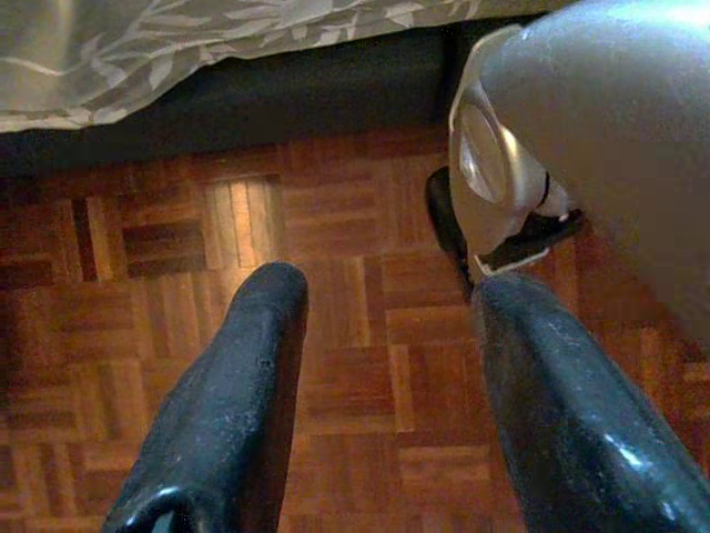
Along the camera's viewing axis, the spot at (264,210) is 26 inches out.
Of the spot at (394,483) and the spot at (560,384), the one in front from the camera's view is the spot at (560,384).
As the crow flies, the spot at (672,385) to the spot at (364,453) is 18 inches.
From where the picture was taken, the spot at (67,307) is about 28 inches away.
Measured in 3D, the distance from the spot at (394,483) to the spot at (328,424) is 5 inches.
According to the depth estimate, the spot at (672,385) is 24 inches from the camera.
